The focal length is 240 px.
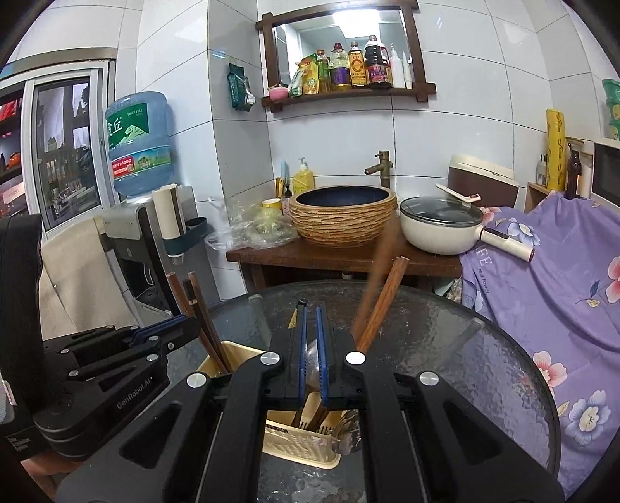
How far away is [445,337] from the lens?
375 millimetres

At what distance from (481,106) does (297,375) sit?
118.5 centimetres

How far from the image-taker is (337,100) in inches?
35.67

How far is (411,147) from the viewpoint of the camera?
89.9cm

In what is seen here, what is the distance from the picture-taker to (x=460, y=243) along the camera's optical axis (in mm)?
581

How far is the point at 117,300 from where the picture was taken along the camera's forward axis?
0.80 metres

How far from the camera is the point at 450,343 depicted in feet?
1.18

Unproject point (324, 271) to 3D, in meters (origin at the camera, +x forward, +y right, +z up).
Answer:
(0.828, 0.052, -0.078)

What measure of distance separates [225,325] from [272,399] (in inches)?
18.27

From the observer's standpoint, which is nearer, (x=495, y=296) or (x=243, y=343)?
(x=243, y=343)

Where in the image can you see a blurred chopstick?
(378, 271)

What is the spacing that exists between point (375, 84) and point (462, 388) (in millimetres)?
971

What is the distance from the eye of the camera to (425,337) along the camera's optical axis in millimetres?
387

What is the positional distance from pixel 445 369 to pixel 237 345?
0.33m

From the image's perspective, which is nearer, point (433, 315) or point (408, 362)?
point (408, 362)

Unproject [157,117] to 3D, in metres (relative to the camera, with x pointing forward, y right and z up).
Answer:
(0.633, -0.551, 0.476)

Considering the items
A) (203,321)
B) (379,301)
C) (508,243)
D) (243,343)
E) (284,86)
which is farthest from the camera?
(284,86)

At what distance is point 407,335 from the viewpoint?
40.3 centimetres
